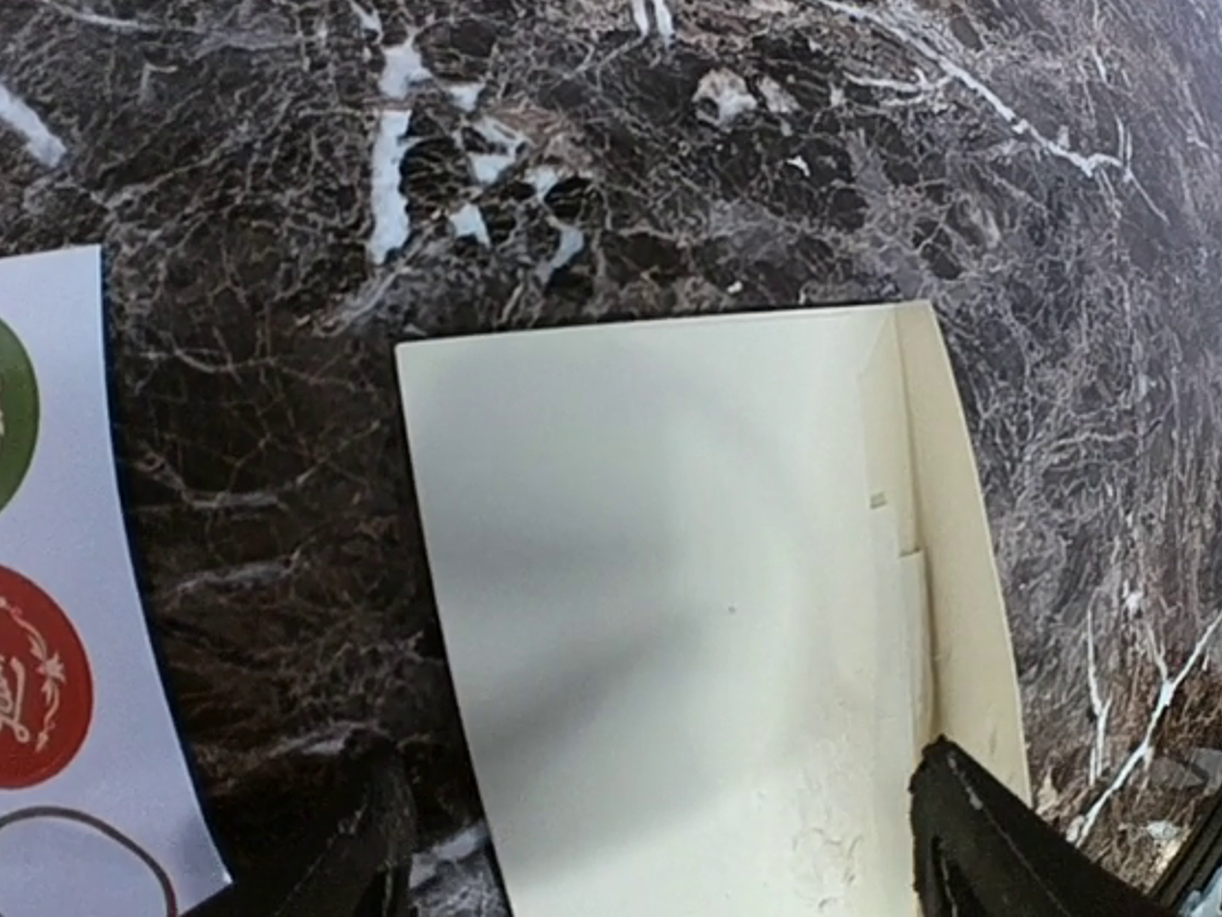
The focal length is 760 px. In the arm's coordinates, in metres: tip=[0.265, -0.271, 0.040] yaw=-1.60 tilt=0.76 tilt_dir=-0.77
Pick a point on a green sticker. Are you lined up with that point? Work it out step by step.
Green sticker: at (1, 385)
Where the gripper would land if lowered straight down: (574, 737)
Gap right in the picture ≈ -0.088 m
Gap up in the picture ≈ 0.054 m
Picture right, in the arm's axes = (cos(yaw), sin(yaw)) = (cos(-1.60), sin(-1.60)) = (-0.029, -1.000)
Picture up, in the arm's axes = (-sin(yaw), cos(yaw)) = (1.000, -0.029)
Move = gap right * picture right + gap up * picture up = -0.088 * (-0.029, -1.000) + 0.054 * (1.000, -0.029) = (0.057, 0.086) m
Goal = tip + move = (0.265, -0.271) + (0.057, 0.086) = (0.322, -0.185) m
Length of the move = sqrt(0.057^2 + 0.086^2) = 0.103 m
Lined up (within 0.02 m)? 0.103 >= 0.02, so no
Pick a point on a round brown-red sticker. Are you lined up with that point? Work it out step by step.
Round brown-red sticker: at (25, 659)
Where the gripper would land if lowered straight down: (574, 737)
Gap right in the picture ≈ -0.085 m
Gap up in the picture ≈ 0.018 m
Picture right, in the arm's axes = (cos(yaw), sin(yaw)) = (cos(-1.60), sin(-1.60)) = (-0.029, -1.000)
Picture up, in the arm's axes = (-sin(yaw), cos(yaw)) = (1.000, -0.029)
Move = gap right * picture right + gap up * picture up = -0.085 * (-0.029, -1.000) + 0.018 * (1.000, -0.029) = (0.020, 0.084) m
Goal = tip + move = (0.265, -0.271) + (0.020, 0.084) = (0.285, -0.187) m
Length of the move = sqrt(0.020^2 + 0.084^2) = 0.086 m
Lined up (within 0.02 m)? 0.086 >= 0.02, so no
